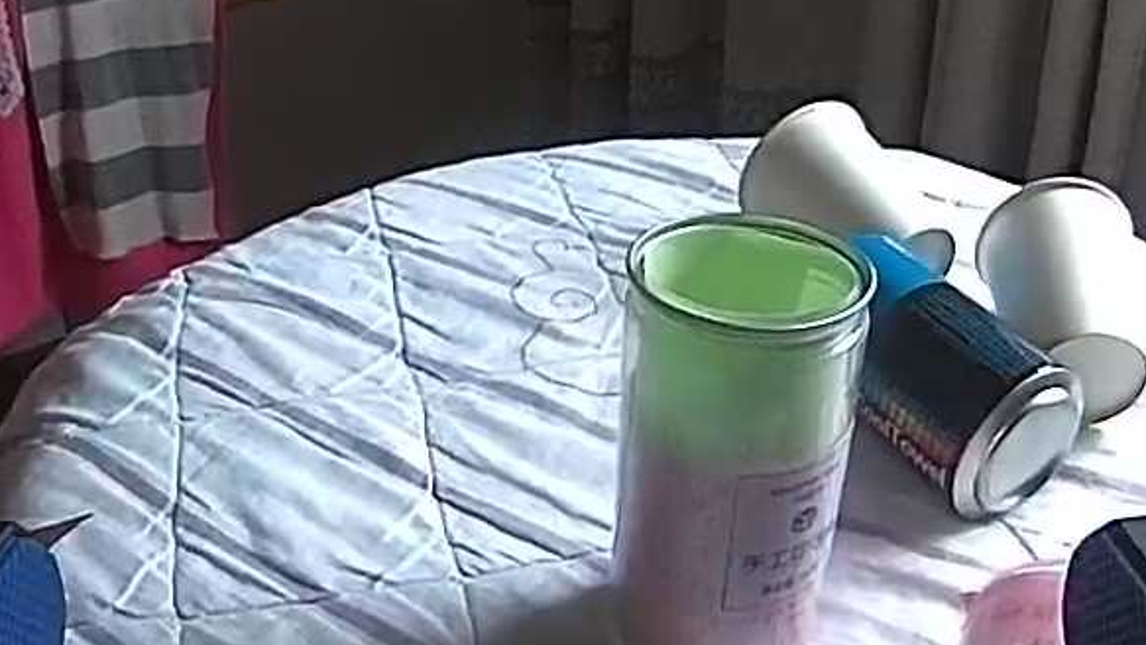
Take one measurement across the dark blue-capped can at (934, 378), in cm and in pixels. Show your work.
True size ≈ 6.2 cm
Edge pixels: (886, 442), (986, 310)
Size in the image = √((986 − 886)² + (442 − 310)²) = 166 px
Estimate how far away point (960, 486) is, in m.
0.409
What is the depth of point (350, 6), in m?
1.660
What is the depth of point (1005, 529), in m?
0.416
